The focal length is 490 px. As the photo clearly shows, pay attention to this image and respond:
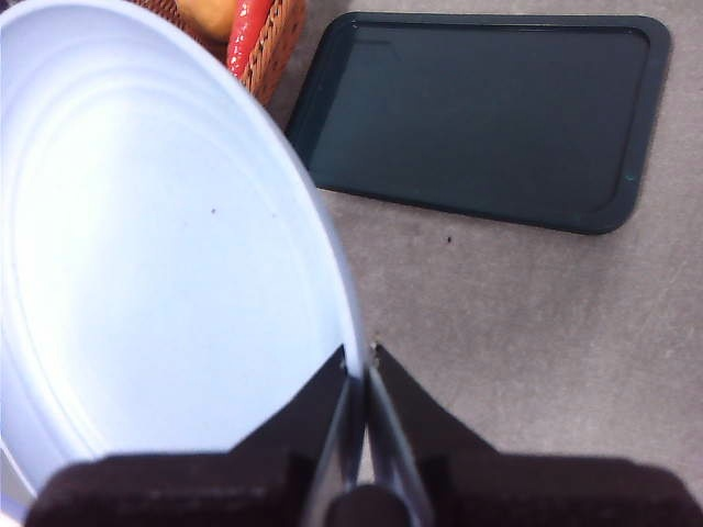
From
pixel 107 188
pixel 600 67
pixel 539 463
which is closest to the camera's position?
pixel 539 463

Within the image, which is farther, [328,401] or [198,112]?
[198,112]

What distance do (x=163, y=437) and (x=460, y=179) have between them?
0.256 m

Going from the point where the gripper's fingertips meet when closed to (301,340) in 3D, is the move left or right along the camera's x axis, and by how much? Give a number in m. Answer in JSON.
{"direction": "left", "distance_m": 0.019}

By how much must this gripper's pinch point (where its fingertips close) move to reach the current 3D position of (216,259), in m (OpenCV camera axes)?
(-0.047, -0.030, 0.035)

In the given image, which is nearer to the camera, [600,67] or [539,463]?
[539,463]

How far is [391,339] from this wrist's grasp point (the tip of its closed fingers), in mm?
217

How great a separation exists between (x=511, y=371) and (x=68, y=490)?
286mm

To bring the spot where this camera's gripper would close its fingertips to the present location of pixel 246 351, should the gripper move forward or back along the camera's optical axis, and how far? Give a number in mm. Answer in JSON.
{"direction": "forward", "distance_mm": 37}

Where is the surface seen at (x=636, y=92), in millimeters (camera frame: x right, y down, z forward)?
(185, -113, 333)

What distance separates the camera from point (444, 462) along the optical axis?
0.063m

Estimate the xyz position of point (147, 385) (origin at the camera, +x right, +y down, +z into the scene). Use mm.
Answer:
(-78, 46, 183)

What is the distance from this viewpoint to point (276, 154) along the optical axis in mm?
108

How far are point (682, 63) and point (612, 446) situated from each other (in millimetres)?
255

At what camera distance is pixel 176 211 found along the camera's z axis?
160 millimetres

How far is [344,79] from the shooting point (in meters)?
0.421

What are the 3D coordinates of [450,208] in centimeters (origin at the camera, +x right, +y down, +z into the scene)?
(6.4, -3.8, 34.8)

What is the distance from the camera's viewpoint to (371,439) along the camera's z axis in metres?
0.118

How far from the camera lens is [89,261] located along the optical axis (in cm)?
18.4

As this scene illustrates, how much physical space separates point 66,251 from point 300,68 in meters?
0.316

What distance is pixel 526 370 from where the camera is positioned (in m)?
0.304

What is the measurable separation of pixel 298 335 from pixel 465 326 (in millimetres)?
197

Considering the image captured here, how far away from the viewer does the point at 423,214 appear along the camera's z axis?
360 millimetres

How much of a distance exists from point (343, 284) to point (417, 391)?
0.090 ft

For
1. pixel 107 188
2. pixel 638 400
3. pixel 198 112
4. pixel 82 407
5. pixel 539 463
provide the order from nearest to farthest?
pixel 539 463
pixel 198 112
pixel 107 188
pixel 82 407
pixel 638 400

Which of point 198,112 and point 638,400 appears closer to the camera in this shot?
point 198,112

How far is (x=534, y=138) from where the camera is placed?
34.6 centimetres
